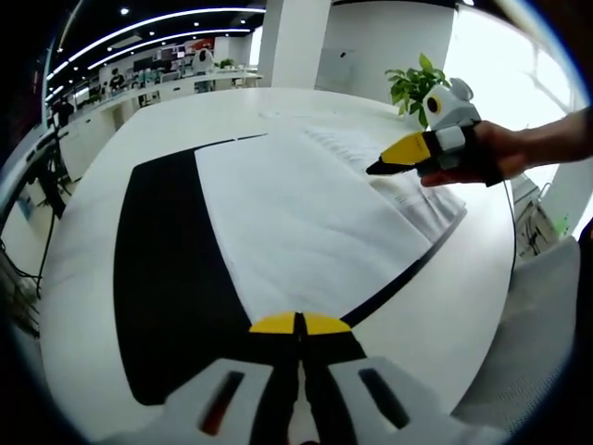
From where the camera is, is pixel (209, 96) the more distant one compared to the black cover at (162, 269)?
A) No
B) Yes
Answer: B
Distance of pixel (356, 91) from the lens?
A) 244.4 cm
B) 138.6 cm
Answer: A
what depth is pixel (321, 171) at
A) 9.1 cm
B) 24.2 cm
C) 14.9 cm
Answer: B
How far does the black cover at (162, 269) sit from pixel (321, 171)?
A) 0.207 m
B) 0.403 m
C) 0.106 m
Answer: A
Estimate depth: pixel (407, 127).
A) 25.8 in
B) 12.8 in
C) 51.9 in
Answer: A
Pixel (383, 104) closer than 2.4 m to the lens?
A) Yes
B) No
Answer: A
